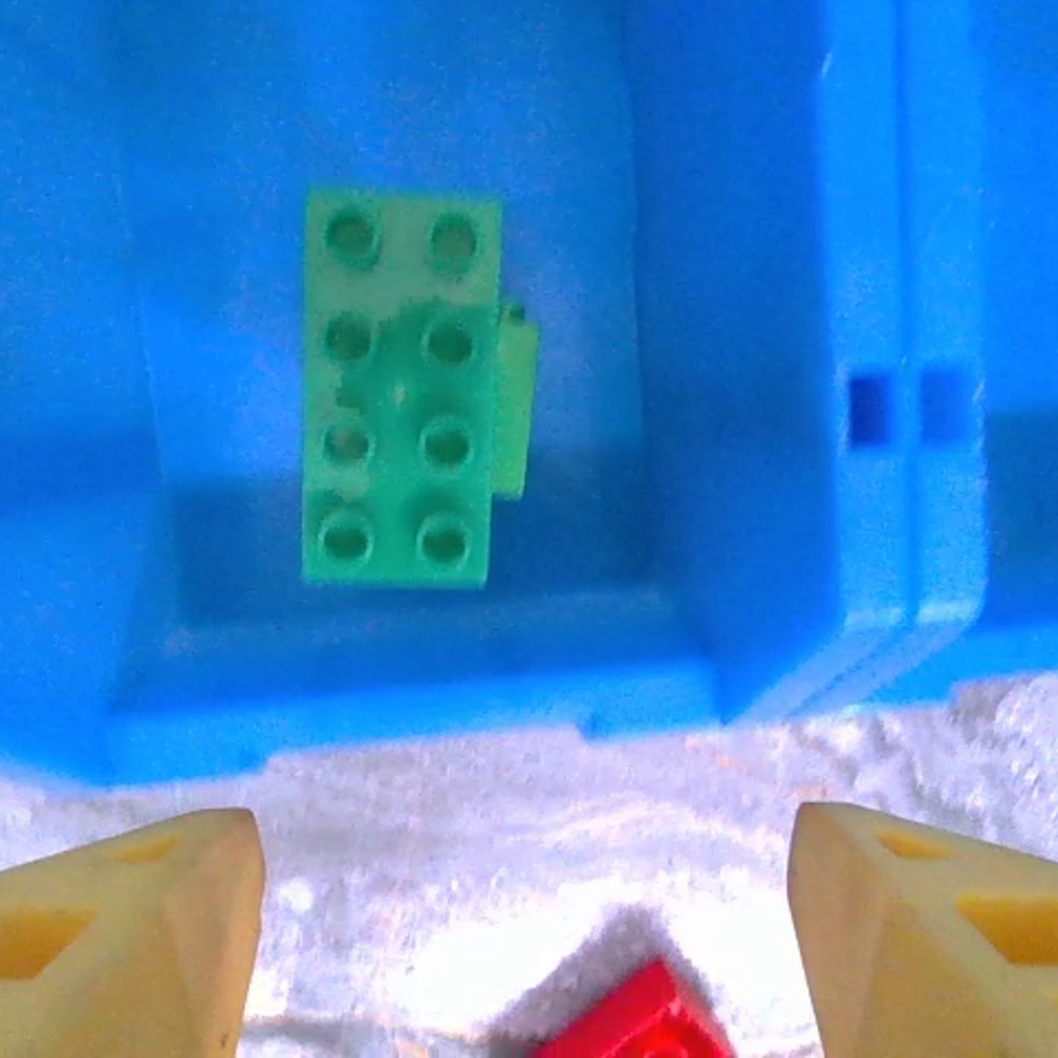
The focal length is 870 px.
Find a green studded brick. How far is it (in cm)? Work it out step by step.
Location: (400, 415)
Opposite edges: (397, 585), (405, 197)
Size in the image = √((405 - 397)² + (585 - 197)²) = 388 px
Real size ≈ 6.2 cm
Distance = focal length · real size / size in the image = 870 · 6.2 / 388 = 13.9 cm
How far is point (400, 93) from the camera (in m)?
0.213
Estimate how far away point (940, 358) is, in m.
0.120
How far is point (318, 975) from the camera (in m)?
0.245
